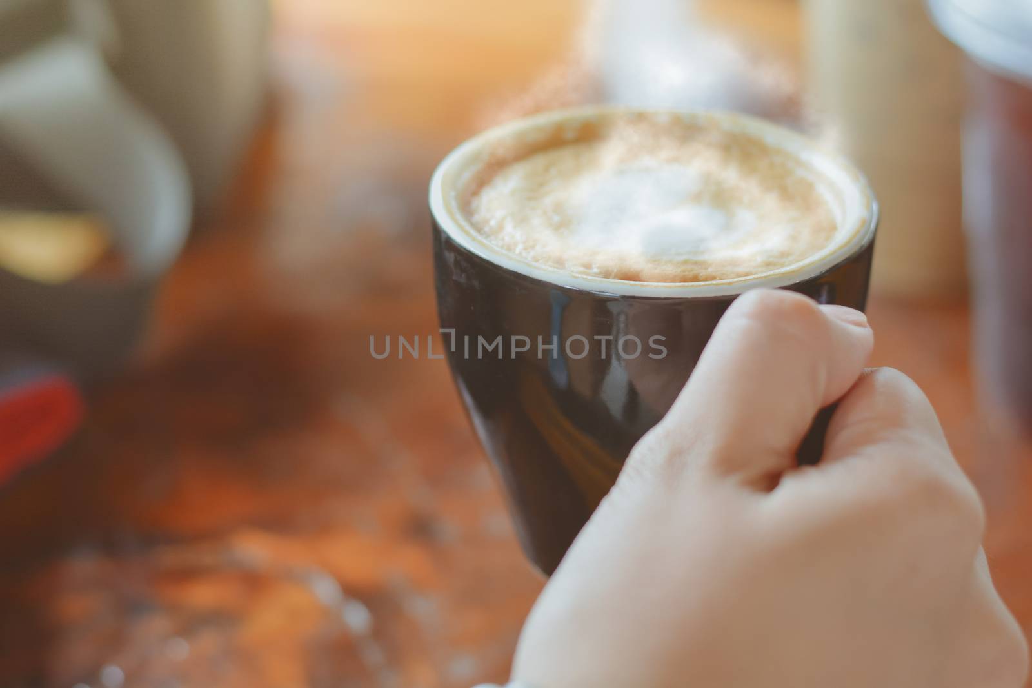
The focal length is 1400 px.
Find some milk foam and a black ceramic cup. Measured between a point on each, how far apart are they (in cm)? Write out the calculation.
Milk foam: at (653, 206), depth ~ 29.7 cm
Black ceramic cup: at (600, 330), depth ~ 25.9 cm
Offset in the image plane ~ 3.0 cm
Depth offset = 29.7 - 25.9 = 3.8 cm
Total distance = sqrt(offset in the image plane**2 + depth offset**2) = sqrt(3.0**2 + 3.8**2) = 4.8 cm
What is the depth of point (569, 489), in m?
0.28
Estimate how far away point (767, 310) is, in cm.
22.9
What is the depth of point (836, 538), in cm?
21.5
